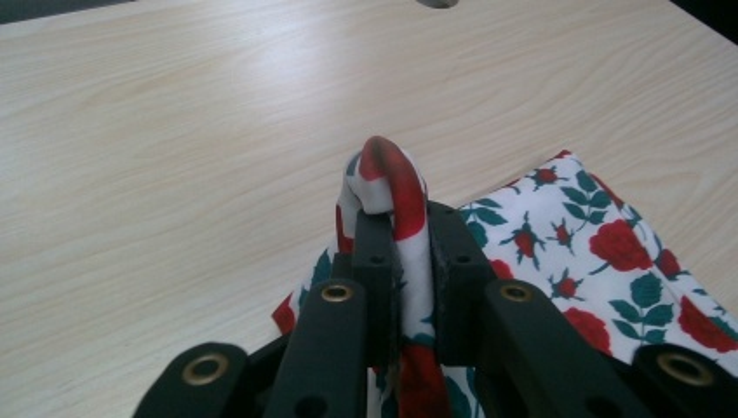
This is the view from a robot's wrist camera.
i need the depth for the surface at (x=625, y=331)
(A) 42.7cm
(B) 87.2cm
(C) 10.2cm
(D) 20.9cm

(D)

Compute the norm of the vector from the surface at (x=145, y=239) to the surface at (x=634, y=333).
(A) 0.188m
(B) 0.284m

(B)

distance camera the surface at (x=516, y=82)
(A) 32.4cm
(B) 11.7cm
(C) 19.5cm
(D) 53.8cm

(A)

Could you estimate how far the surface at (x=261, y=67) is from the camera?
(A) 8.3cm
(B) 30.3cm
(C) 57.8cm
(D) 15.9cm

(B)

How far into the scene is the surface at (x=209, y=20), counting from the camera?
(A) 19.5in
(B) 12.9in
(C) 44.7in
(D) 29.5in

(B)

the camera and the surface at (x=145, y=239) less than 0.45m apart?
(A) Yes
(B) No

(A)

